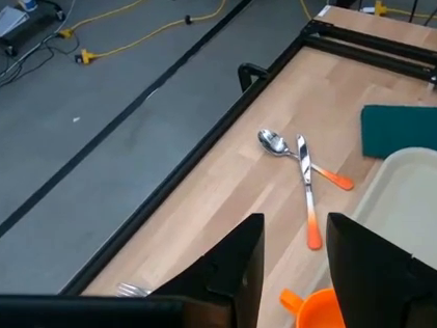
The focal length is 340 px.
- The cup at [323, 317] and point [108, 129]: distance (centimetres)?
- 194.0 centimetres
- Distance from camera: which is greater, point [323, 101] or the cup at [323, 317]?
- Point [323, 101]
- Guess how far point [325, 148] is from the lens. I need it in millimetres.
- 623 millimetres
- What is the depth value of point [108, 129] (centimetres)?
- 213.3 centimetres
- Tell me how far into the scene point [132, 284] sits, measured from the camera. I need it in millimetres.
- 553 millimetres
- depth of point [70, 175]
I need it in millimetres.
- 1977 millimetres
